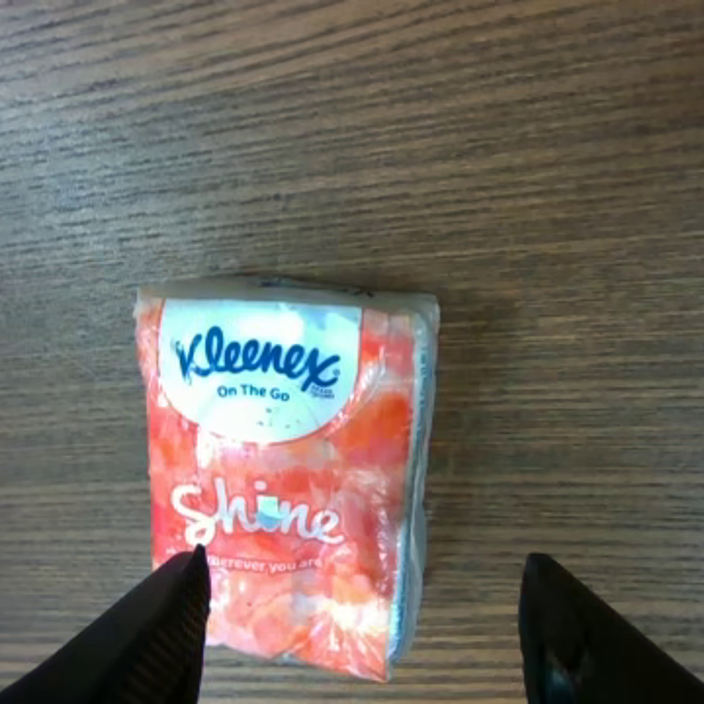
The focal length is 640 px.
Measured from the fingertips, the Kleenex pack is 2.8 centimetres away.
